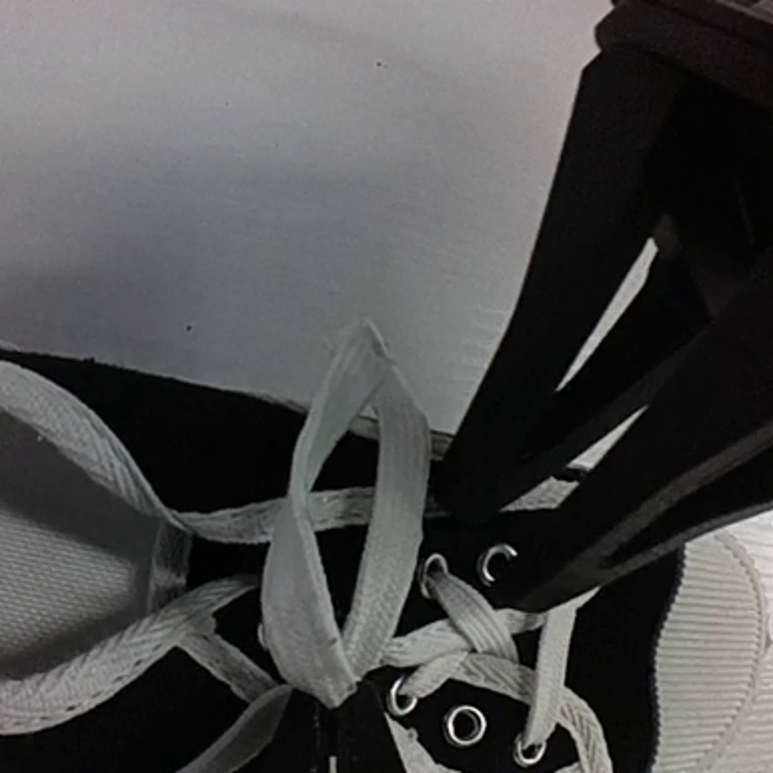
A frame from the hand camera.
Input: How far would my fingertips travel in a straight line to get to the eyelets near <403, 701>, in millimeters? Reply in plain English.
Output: Around 25 millimeters to the eyelets near <403, 701>.
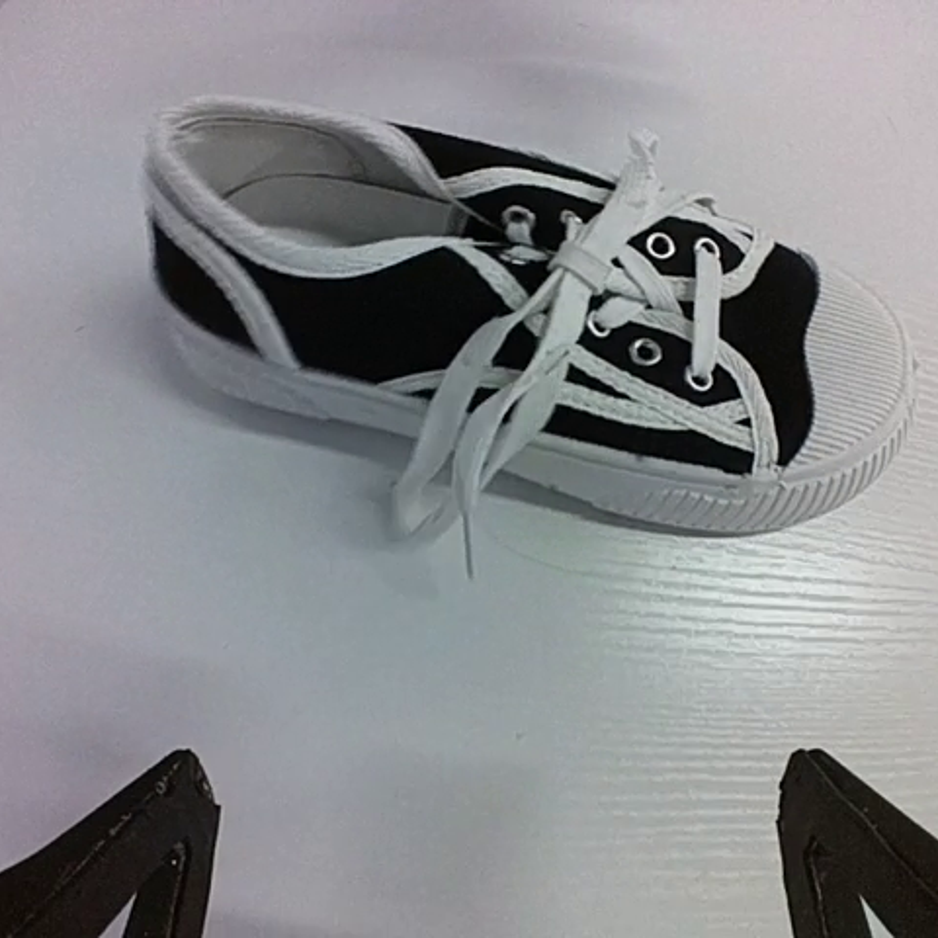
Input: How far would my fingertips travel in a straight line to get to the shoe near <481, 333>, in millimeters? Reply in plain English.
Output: Around 108 millimeters to the shoe near <481, 333>.
